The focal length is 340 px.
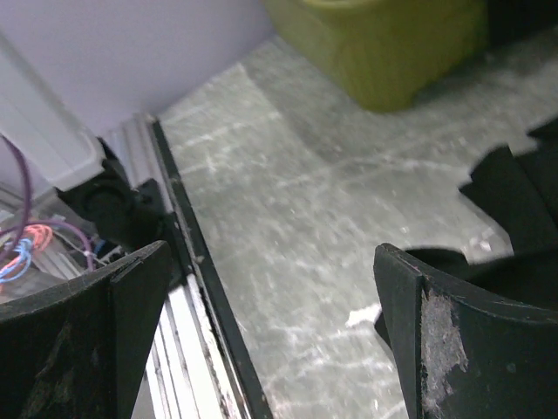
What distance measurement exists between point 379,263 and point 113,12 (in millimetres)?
599

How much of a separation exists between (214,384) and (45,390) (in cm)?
31.6

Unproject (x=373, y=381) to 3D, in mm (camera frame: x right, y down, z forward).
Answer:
(78, 154, 300)

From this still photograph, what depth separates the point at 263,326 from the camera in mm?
363

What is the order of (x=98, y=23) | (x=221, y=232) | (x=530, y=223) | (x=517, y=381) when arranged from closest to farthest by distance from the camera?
(x=517, y=381) < (x=530, y=223) < (x=221, y=232) < (x=98, y=23)

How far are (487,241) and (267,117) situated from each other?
0.345 meters

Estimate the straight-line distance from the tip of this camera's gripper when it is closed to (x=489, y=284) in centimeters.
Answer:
20.3

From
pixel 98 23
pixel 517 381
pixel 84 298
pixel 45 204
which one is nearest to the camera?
pixel 517 381

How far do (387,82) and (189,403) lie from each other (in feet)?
1.339

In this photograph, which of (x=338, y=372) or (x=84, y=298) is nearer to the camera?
(x=84, y=298)

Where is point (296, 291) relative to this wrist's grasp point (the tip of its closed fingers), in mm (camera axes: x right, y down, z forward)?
(15, 74, 219)

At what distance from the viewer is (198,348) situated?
37.8 cm

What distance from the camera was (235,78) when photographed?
0.612m

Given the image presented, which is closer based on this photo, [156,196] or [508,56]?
[508,56]

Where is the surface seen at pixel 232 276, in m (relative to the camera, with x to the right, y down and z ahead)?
(-0.063, 0.082, 0.408)

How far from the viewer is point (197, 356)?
0.374 meters

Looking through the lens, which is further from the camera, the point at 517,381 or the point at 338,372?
the point at 338,372

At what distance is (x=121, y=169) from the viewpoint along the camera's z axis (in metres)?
0.393

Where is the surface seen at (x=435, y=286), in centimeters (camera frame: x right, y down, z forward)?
(4.1, 2.2, 9.2)

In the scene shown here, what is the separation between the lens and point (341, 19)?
326 mm

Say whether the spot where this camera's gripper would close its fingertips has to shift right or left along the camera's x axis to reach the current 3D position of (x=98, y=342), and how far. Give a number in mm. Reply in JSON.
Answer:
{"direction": "left", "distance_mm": 47}

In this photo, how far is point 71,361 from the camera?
7.9cm

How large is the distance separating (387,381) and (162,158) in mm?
467

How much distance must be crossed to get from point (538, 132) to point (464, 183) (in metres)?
0.082

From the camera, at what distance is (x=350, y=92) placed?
1.439ft

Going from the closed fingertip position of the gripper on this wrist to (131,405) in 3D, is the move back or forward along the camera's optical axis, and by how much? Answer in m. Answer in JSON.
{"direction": "back", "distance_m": 0.038}

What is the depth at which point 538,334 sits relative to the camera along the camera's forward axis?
0.055m
